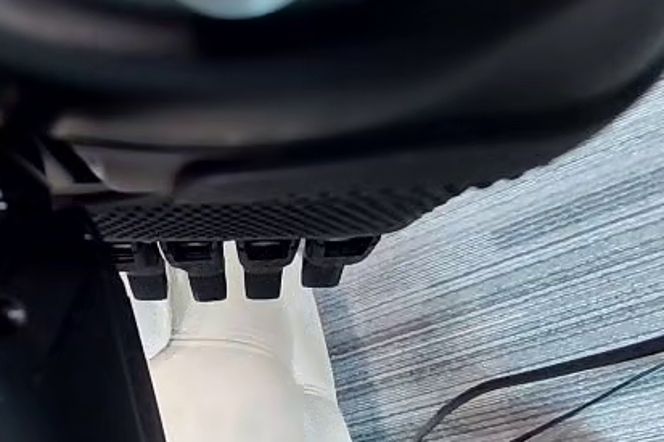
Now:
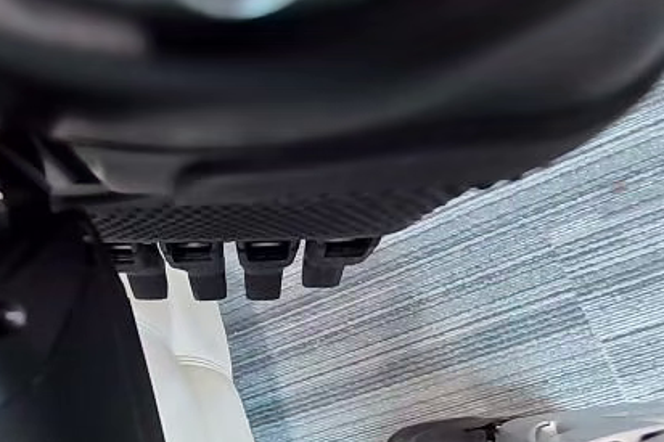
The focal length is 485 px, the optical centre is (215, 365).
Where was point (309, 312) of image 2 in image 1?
[418, 341]
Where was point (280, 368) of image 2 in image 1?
[384, 399]
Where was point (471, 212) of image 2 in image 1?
[608, 243]
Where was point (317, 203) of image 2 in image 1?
on the gripper
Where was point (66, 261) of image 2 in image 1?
on the gripper
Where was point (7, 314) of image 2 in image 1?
on the gripper
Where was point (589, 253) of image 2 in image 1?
out of view
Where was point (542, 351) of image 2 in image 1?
out of view
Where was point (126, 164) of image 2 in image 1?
on the gripper
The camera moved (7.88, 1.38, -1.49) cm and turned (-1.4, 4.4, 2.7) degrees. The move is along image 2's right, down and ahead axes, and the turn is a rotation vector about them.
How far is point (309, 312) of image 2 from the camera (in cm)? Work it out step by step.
Same point in image 1: (418, 341)
Lens distortion: small
Without the rotation = (418, 341) rotated by (1.4, -4.4, -2.7) degrees = (374, 322)
Disparity in x = 374 - 309 = 65 px
Pixels from centre = 374 - 215 = 159 px
Depth = (focal length × move right - pixels from centre × move ahead) / disparity = (485 × 7.88 - 159 × (-1.49)) / 65 = (3821.8 - (-236.91)) / 65 = 4058.71 / 65 = 62.4 cm
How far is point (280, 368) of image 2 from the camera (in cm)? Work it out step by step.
Same point in image 1: (384, 399)
Lens distortion: small
Without the rotation = (384, 399) rotated by (1.4, -4.4, -2.7) degrees = (344, 380)
Disparity in x = 344 - 280 = 64 px
Pixels from centre = 344 - 215 = 129 px
Depth = (focal length × move right - pixels from centre × move ahead) / disparity = (485 × 7.88 - 129 × (-1.49)) / 64 = (3821.8 - (-192.21)) / 64 = 4014.01 / 64 = 62.7 cm
